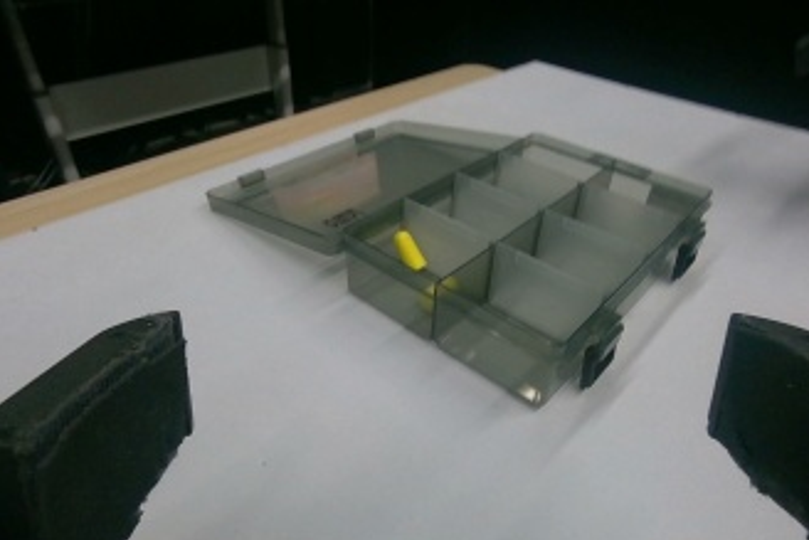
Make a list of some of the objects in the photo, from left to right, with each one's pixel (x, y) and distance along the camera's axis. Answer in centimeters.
yellow earplug: [408, 250], 31.2 cm
gray plastic compartment box: [524, 260], 26.8 cm

